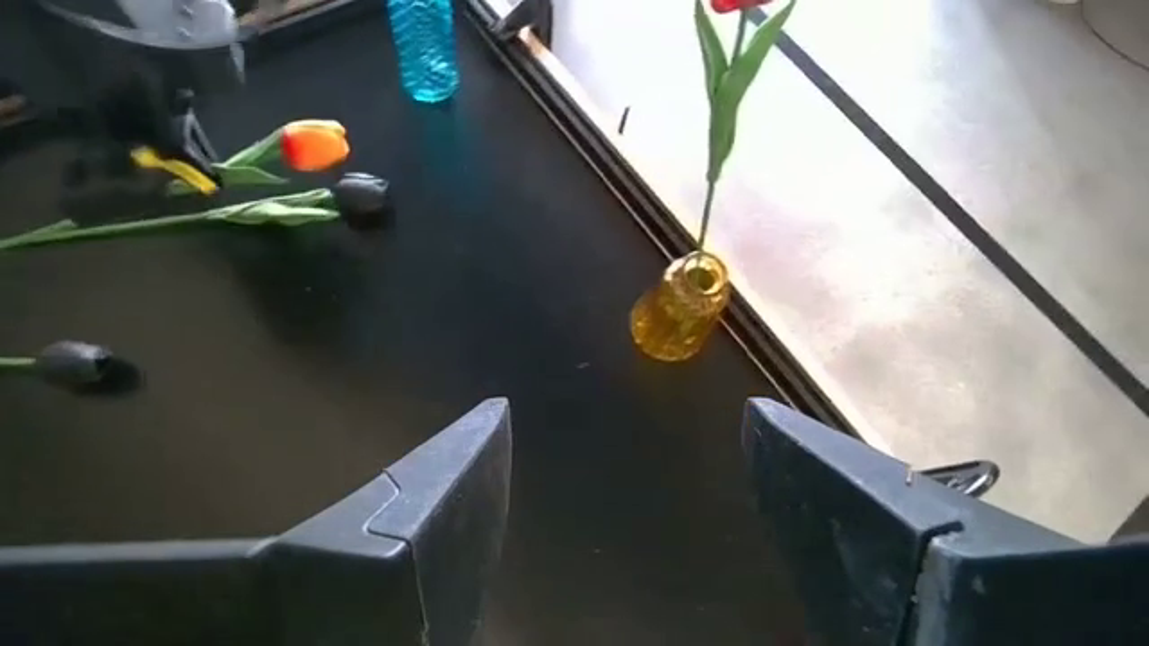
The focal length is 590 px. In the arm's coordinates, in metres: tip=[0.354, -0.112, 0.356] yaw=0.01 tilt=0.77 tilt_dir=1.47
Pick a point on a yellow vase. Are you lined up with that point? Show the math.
Yellow vase: at (681, 311)
Where the gripper would land if it went straight down: (549, 537)
Offset right in the image ≈ 0.090 m
Offset up in the image ≈ 0.155 m
Image right, in the arm's axes = (cos(yaw), sin(yaw)) = (cos(0.01), sin(0.01)) = (1.000, 0.010)
Image up, in the arm's axes = (-sin(yaw), cos(yaw)) = (-0.010, 1.000)
Move = offset right × image right + offset up × image up = 0.090 × (1.000, 0.010) + 0.155 × (-0.010, 1.000) = (0.088, 0.156) m
Target = tip + move = (0.354, -0.112) + (0.088, 0.156) = (0.442, 0.044) m
Length of the move = √(0.088² + 0.156²) = 0.179 m
Lined up (within 0.02 m)? 0.179 ≥ 0.02, so no
